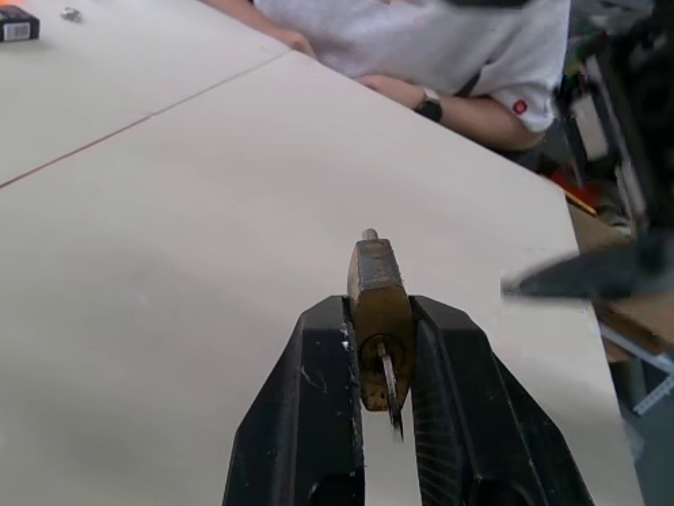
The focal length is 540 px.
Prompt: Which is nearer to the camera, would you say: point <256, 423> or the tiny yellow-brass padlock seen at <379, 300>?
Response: Point <256, 423>.

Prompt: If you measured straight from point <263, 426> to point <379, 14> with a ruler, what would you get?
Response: 0.788 metres.

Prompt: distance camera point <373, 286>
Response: 0.092 metres.

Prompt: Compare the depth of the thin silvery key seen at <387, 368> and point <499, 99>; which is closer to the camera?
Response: The thin silvery key seen at <387, 368>.

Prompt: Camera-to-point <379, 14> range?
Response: 0.764 metres.

